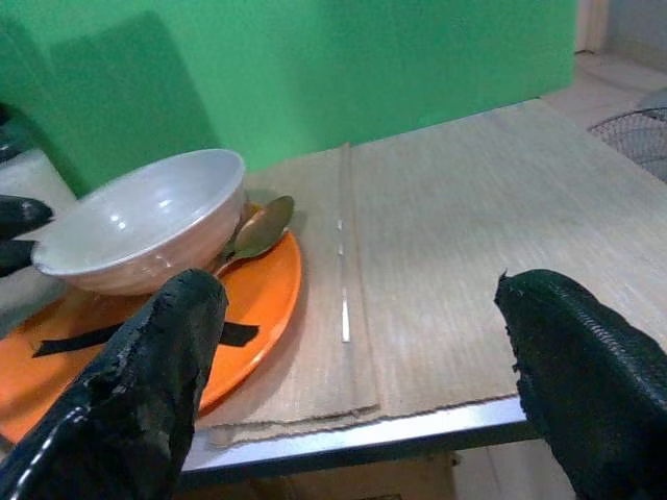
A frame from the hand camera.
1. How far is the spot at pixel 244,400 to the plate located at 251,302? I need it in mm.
Roughly 67 mm in a straight line.
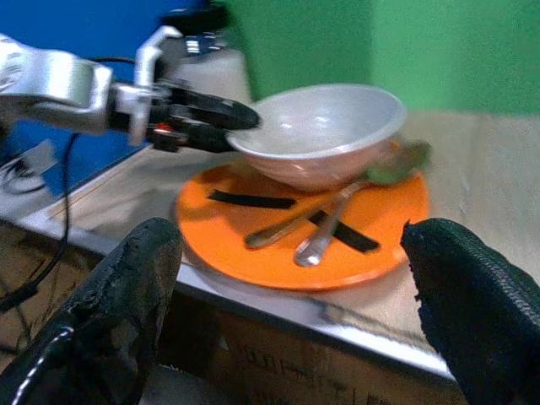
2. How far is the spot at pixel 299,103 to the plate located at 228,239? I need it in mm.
Roughly 175 mm in a straight line.
